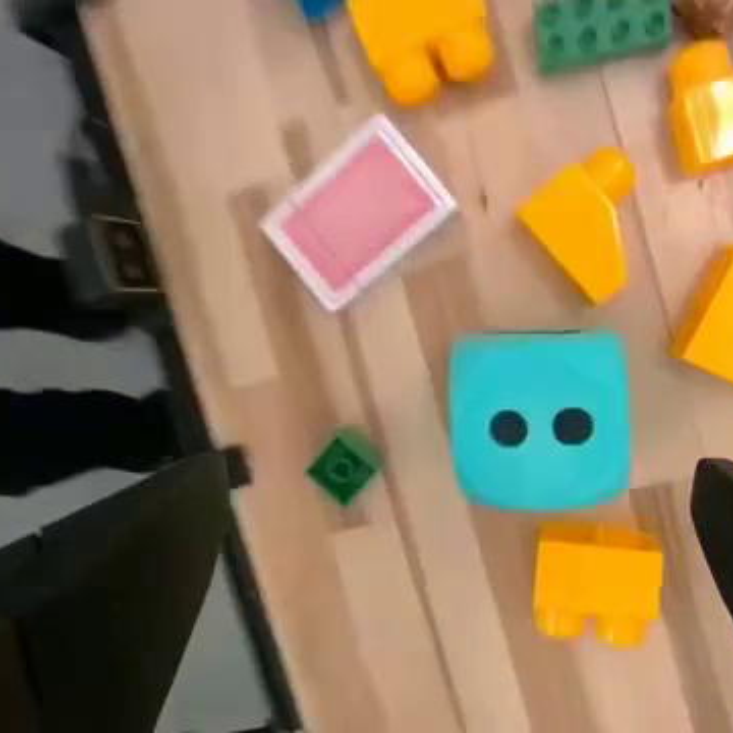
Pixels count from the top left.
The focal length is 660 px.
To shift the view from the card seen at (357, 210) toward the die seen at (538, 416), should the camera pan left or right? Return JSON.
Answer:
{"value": "right"}
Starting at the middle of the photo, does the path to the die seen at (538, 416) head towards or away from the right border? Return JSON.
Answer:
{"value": "towards"}
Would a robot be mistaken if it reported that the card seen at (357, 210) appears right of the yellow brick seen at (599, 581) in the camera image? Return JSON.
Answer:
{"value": "yes"}
